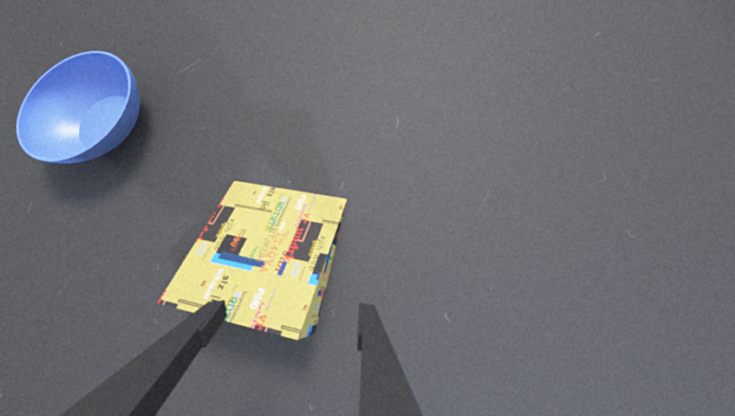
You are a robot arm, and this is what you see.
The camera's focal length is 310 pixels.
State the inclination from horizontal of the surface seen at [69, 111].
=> Approx. 40°.
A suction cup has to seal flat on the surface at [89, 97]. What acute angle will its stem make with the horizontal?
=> Approx. 53°.
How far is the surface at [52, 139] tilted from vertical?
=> Approx. 43°.
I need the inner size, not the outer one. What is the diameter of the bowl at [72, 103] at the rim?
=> Approx. 92 mm.
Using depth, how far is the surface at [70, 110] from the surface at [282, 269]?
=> Approx. 244 mm.
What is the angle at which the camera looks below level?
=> Approx. 72°.
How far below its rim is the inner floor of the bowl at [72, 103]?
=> Approx. 26 mm.
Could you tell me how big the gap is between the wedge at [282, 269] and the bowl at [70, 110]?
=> Approx. 90 mm.
